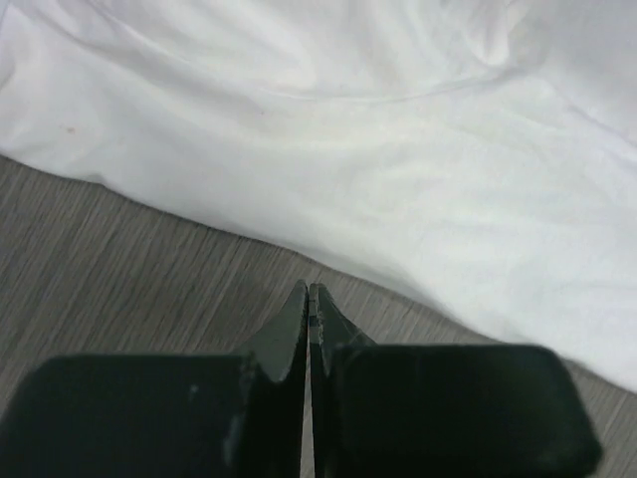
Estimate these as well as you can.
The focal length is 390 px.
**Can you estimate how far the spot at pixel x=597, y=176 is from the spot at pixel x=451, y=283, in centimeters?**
9.1 centimeters

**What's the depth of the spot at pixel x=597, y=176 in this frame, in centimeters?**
18.9 centimeters

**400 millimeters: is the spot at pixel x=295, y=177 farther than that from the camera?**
no

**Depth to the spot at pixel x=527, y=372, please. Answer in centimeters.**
3.4 centimeters

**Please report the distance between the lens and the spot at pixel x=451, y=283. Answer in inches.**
7.1 inches

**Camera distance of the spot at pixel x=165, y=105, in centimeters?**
17.1 centimeters

